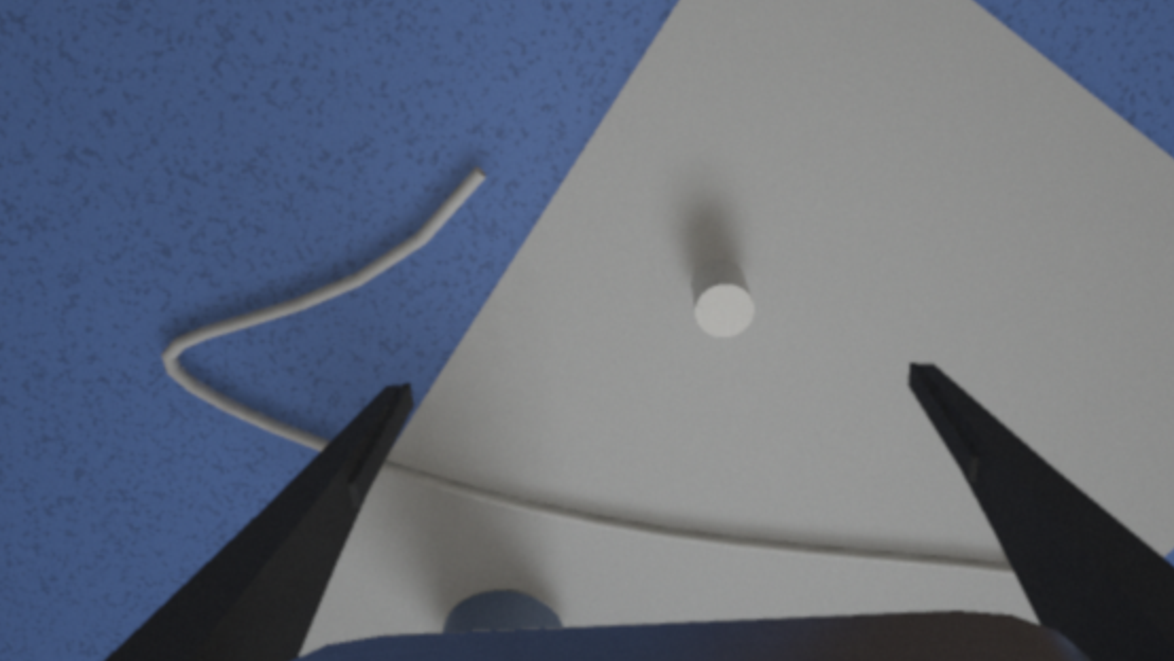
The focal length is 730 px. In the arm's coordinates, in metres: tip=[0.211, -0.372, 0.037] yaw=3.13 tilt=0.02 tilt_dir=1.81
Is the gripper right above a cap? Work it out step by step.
Cap: at (721, 297)
Where the gripper would land: (652, 208)
Offset right in the image ~ 0.022 m
Offset up in the image ~ -0.025 m
Image right, in the arm's axes = (cos(yaw), sin(yaw)) = (cos(3.13), sin(3.13)) = (-1.000, 0.012)
Image up, in the arm's axes = (-sin(yaw), cos(yaw)) = (-0.012, -1.000)
Move = offset right * image right + offset up * image up = 0.022 * (-1.000, 0.012) + (-0.025) * (-0.012, -1.000) = (-0.022, 0.025) m
New position = tip + move = (0.211, -0.372) + (-0.022, 0.025) = (0.189, -0.347) m
Length of the move = sqrt((-0.022)**2 + 0.025**2) = 0.033 m
Lined up (within 0.02 m)? 0.033 >= 0.02, so no
